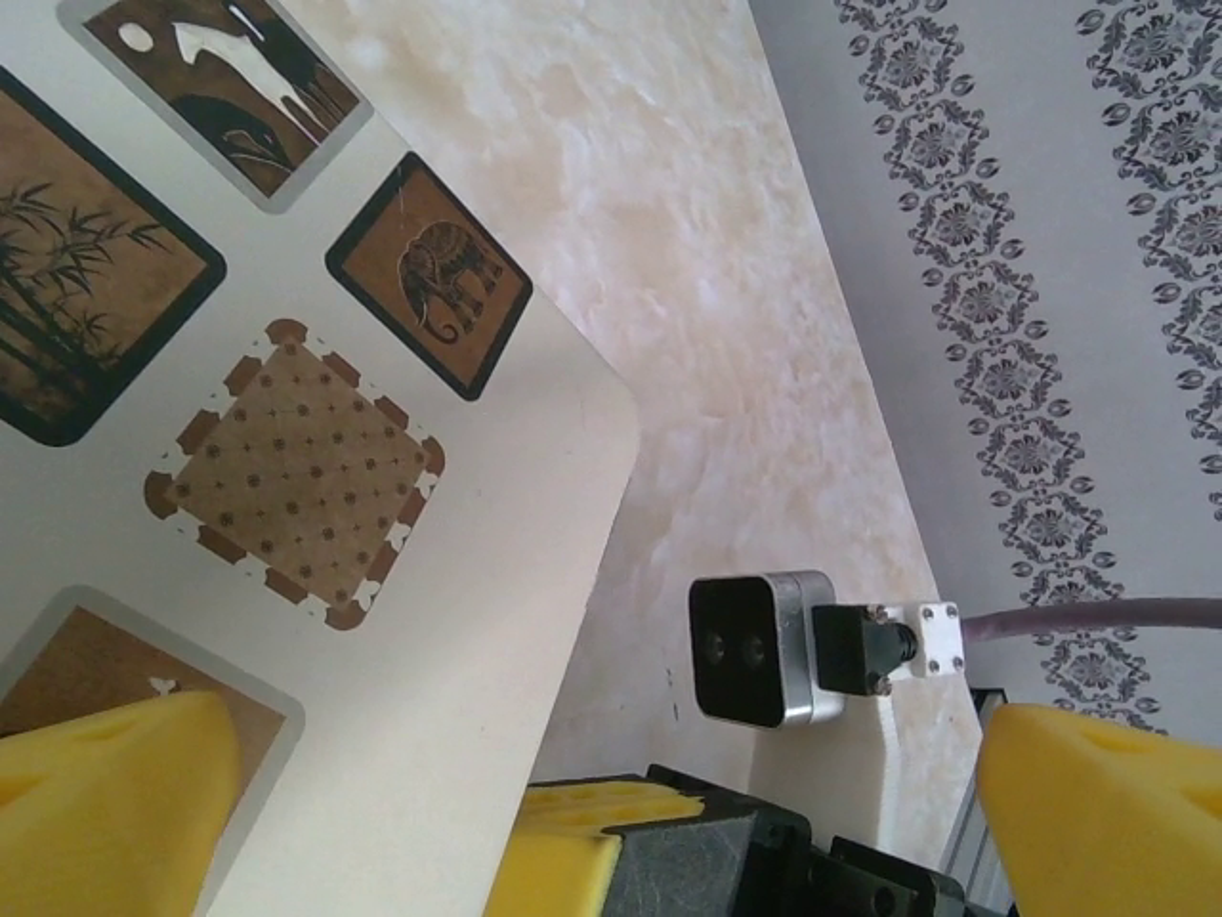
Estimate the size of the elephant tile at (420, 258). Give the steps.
Actual size ~ 3.6 cm
Edges: (364, 206), (507, 339)
Size in the image = sqrt((507 - 364)**2 + (339 - 206)**2) = 195 px
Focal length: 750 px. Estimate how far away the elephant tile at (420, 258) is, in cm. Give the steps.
Depth = focal length * actual size / size in the image = 750 * 3.6 / 195 = 13.8 cm
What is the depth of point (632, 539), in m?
0.312
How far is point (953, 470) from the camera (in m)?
0.595
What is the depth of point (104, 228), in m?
0.103
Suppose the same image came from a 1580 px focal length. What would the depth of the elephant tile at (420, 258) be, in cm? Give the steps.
Depth = focal length * actual size / size in the image = 1580 * 3.6 / 195 = 29.2 cm
